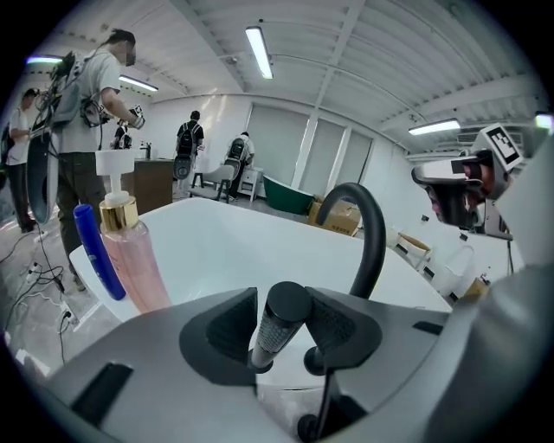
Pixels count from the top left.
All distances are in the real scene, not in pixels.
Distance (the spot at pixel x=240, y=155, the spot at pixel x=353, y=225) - 249cm
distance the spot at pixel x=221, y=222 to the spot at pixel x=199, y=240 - 18cm
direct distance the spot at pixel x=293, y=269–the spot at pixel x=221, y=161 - 362cm
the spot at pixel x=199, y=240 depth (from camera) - 73cm
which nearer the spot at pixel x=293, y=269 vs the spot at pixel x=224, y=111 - the spot at pixel x=293, y=269
